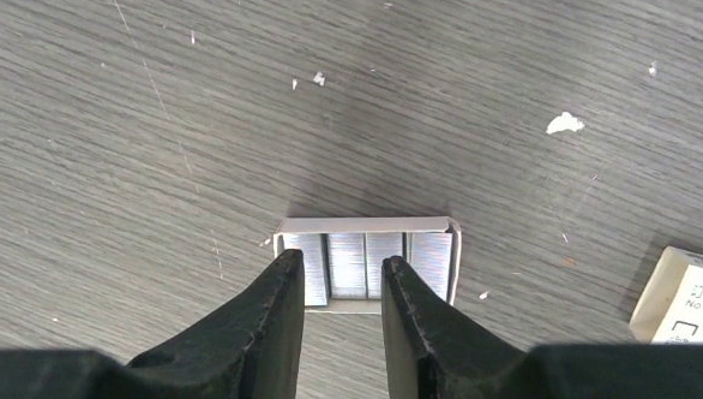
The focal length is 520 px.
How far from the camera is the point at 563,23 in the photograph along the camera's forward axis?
146 millimetres

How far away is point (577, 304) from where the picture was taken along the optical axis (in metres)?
0.175

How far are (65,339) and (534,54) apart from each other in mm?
207

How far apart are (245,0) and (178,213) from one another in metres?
0.076

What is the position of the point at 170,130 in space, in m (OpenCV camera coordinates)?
(-0.060, -0.023, 0.173)

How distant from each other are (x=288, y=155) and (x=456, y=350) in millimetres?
106

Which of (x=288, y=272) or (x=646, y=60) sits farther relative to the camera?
(x=646, y=60)

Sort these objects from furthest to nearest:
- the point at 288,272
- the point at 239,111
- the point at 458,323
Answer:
the point at 239,111, the point at 288,272, the point at 458,323

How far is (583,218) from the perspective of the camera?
0.539 ft

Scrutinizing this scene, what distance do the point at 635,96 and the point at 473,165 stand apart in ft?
0.164

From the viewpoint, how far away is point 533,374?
37 millimetres

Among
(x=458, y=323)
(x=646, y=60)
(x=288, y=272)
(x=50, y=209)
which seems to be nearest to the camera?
(x=458, y=323)

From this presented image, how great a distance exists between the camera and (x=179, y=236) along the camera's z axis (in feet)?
0.613

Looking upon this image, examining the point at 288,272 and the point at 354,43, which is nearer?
the point at 288,272

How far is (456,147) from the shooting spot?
0.162 m

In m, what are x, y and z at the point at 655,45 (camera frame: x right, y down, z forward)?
(0.085, -0.043, 0.144)

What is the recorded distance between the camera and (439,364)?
7.0cm

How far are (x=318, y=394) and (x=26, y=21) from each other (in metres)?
0.167

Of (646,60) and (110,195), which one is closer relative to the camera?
(646,60)

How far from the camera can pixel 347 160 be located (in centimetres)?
16.8

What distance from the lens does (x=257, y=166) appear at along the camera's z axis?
0.173 meters

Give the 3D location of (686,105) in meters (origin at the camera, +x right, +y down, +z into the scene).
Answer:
(0.097, -0.027, 0.149)

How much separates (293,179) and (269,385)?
0.314 feet
